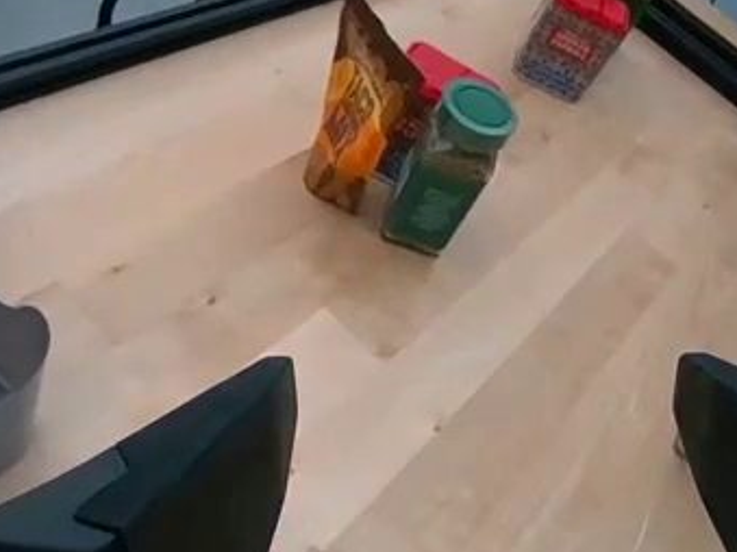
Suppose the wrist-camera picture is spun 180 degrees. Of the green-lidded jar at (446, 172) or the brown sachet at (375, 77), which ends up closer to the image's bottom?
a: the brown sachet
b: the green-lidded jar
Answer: a
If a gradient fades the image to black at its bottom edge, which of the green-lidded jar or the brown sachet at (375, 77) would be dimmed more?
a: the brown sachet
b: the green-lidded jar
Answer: b
